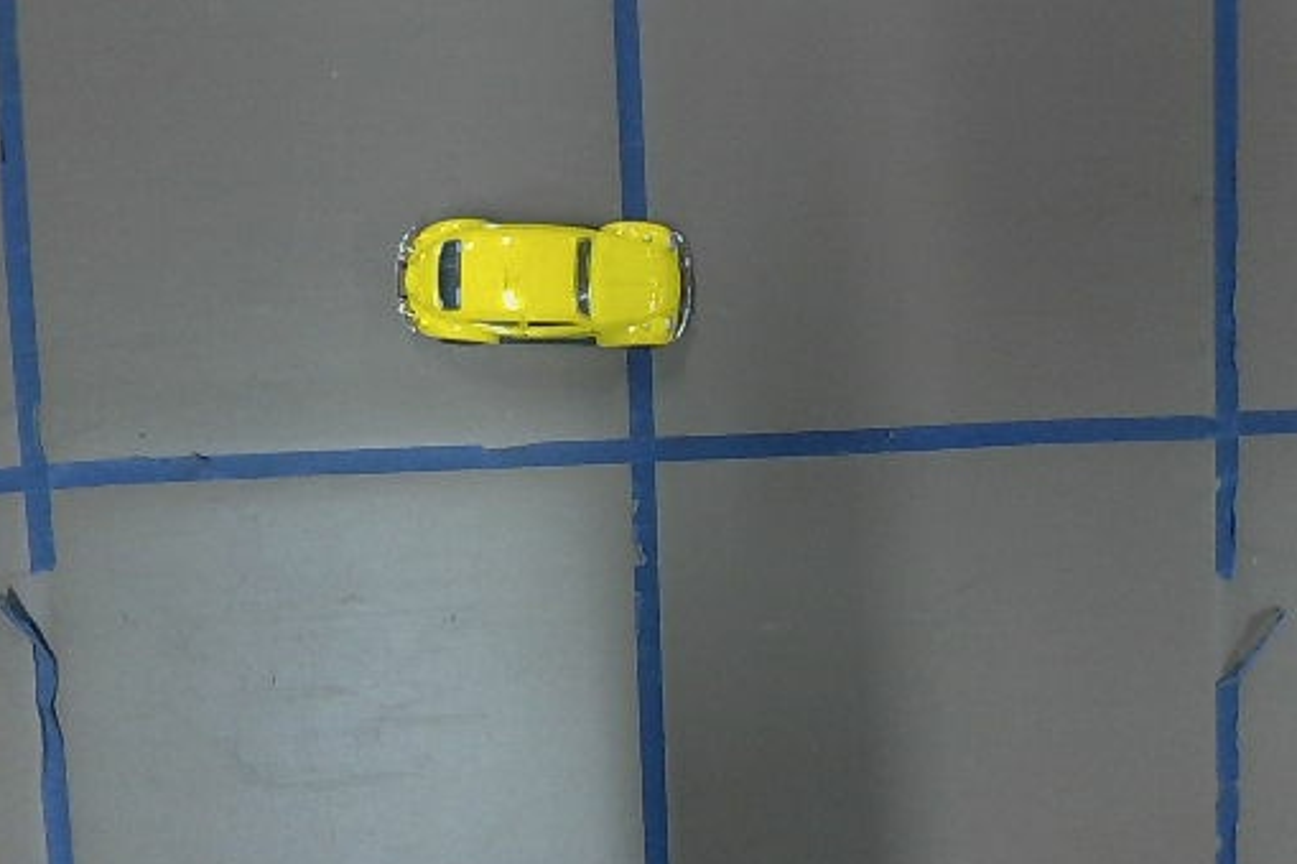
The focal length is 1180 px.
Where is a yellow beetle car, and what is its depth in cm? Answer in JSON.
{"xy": [477, 281], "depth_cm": 44.0}
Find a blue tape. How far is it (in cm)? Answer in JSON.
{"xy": [29, 383], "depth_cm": 46.2}
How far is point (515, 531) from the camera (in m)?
0.47
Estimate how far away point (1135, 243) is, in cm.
47.8
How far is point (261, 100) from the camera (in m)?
0.46
